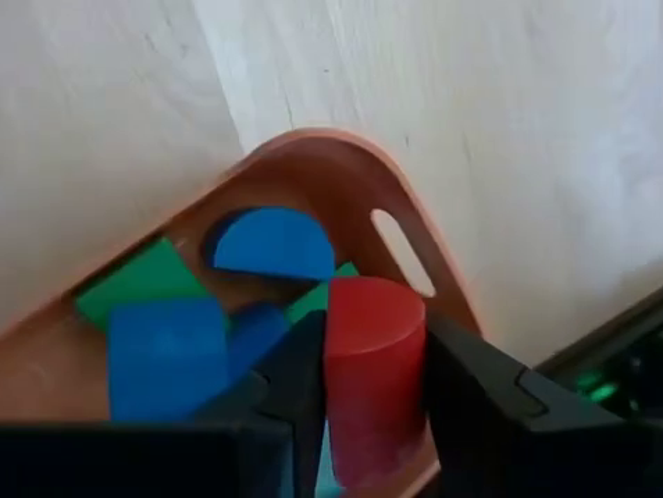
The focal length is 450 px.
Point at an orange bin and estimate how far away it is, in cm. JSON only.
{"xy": [342, 173], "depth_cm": 13.3}
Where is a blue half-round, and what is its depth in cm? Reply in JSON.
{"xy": [275, 246], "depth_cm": 13.3}
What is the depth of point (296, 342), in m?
0.086
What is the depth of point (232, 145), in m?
0.161
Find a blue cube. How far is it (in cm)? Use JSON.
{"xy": [168, 355], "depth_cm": 12.0}
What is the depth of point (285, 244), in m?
0.134
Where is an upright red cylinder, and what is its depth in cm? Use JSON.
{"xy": [369, 373], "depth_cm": 8.1}
